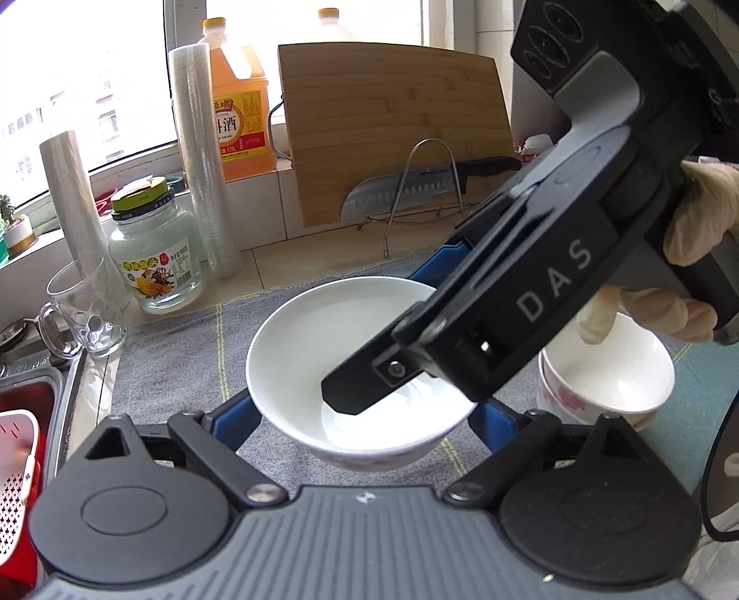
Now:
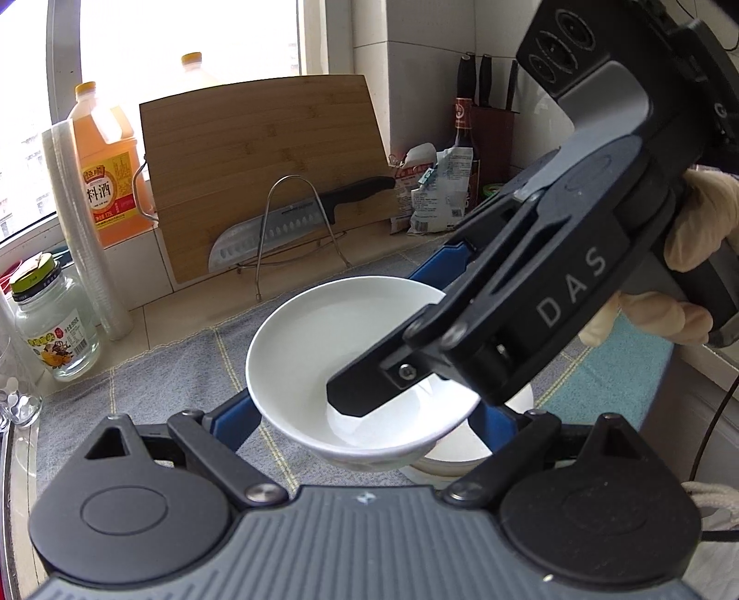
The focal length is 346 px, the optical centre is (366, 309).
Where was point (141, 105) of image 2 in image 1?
[280, 46]
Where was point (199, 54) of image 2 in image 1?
[336, 10]
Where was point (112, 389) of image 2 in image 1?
[220, 325]
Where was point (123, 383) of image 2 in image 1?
[233, 320]
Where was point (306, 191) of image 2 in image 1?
[443, 158]
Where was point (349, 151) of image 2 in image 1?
[481, 128]
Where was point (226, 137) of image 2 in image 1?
[368, 92]
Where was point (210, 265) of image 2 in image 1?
[343, 213]
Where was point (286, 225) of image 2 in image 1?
[421, 187]
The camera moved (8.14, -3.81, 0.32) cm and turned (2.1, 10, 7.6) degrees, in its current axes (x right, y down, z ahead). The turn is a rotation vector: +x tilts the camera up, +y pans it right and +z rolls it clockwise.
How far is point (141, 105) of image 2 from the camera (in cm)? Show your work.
In image 1: (280, 46)
Lens distortion: too large to triangulate
Estimated depth ≈ 31.7 cm
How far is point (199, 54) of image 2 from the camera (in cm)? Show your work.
In image 1: (336, 10)
Lens distortion: too large to triangulate
Estimated depth ≈ 36.0 cm
